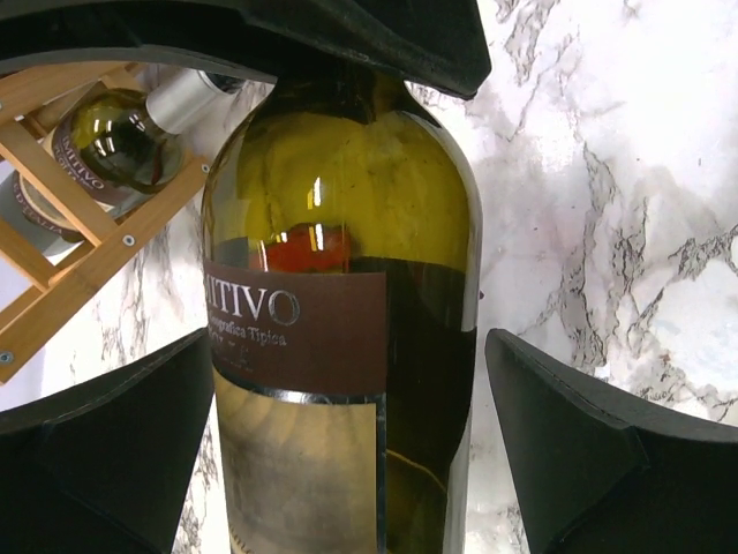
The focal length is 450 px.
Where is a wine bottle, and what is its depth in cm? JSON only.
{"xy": [341, 212], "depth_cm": 9.1}
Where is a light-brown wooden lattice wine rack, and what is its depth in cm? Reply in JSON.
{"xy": [37, 95], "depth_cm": 28.4}
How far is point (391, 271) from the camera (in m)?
0.09
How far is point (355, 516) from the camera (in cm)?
10.4
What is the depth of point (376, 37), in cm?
9.1
